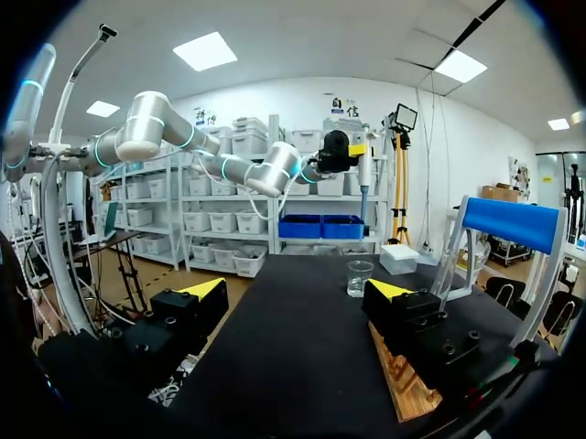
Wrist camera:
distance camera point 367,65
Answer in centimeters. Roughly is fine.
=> It's about 179 cm away.
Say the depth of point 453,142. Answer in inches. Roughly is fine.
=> I'd estimate 83 in.
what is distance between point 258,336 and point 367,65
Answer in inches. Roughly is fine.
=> roughly 108 in
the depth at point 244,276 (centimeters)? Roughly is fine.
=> Around 194 cm.
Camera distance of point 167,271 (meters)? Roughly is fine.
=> It's roughly 2.06 m from the lens.
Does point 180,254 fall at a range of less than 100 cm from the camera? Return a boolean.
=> False
